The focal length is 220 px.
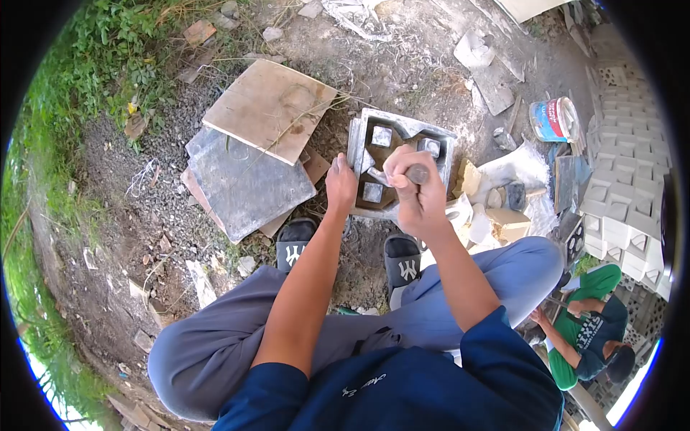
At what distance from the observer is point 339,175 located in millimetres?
430

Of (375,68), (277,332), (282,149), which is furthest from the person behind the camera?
(375,68)

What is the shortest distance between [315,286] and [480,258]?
36.5 centimetres

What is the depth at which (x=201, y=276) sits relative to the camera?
57.9 cm

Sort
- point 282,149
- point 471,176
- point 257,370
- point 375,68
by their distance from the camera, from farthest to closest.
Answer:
point 471,176 > point 375,68 > point 282,149 > point 257,370

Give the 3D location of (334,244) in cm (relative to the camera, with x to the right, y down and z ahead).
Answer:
(-1.0, 3.6, 38.2)

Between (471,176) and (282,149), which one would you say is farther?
(471,176)

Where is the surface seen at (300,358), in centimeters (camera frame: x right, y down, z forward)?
(-5.4, 18.0, 25.2)

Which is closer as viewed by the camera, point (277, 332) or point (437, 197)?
point (437, 197)

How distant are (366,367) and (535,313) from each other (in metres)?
1.12

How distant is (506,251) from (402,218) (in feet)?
1.03

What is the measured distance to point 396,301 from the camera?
1.990 feet

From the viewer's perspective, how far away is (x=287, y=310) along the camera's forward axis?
0.28 meters

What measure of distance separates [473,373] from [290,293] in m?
0.28

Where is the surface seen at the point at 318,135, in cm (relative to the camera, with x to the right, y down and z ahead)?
(-5.6, -22.6, 54.2)

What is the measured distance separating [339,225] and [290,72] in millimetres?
421

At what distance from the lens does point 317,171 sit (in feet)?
1.78

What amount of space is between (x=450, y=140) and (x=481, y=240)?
0.34 metres

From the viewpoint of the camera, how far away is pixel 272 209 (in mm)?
502

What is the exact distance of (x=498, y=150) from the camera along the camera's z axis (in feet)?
1.97

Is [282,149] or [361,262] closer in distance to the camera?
[282,149]

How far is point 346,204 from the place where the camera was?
424 mm

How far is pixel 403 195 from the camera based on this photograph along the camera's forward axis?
9.51 inches
